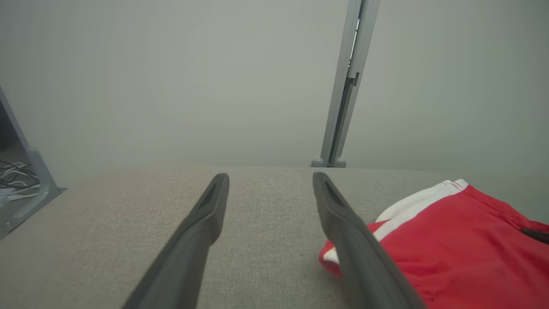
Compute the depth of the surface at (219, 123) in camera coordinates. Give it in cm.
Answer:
About 63.1 centimetres
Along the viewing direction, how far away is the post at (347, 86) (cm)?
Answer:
About 58.9 centimetres
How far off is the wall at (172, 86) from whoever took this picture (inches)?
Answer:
About 22.6 inches
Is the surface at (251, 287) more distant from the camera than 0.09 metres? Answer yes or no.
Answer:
Yes
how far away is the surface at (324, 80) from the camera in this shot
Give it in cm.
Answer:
About 57.0 centimetres
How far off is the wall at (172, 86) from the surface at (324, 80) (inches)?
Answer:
About 16.4 inches
